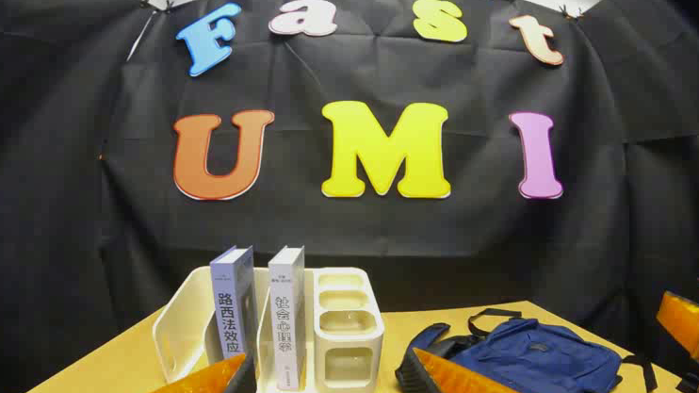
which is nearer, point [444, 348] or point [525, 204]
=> Point [444, 348]
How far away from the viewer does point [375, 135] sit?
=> 31.1 in
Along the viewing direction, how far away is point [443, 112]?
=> 31.5 in
